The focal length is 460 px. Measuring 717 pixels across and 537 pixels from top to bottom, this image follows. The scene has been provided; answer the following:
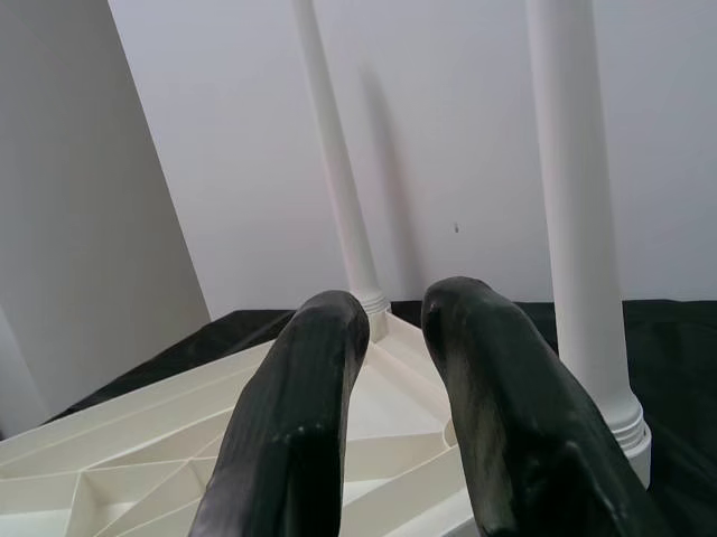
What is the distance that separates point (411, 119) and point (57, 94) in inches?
27.35

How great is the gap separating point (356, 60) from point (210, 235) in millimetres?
423

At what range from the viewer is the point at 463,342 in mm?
77

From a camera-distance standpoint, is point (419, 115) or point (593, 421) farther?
point (419, 115)

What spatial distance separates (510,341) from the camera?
0.069m

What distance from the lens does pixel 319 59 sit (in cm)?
47.1

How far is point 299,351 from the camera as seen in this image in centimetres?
6.9

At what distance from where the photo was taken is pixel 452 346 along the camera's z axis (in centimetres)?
8.4

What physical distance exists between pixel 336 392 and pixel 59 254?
0.958m

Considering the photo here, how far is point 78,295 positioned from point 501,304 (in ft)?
3.158

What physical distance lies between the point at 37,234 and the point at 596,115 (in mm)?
928

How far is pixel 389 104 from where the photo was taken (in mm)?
596

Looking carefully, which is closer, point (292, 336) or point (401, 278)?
point (292, 336)

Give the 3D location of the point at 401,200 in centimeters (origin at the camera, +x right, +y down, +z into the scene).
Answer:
(6.2, -8.8, 62.3)

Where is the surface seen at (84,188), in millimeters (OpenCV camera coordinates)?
(-522, -147, 867)

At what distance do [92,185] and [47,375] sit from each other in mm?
366

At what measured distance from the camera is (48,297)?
0.835 metres

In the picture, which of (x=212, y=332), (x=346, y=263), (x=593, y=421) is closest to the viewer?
(x=593, y=421)

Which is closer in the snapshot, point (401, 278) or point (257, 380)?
point (257, 380)

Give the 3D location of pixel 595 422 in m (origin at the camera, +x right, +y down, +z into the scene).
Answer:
(0.034, 0.022, 0.063)

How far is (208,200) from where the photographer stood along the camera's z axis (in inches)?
32.37

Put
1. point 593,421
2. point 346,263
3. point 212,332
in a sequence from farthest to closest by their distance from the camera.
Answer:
point 212,332, point 346,263, point 593,421

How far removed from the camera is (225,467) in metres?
0.060
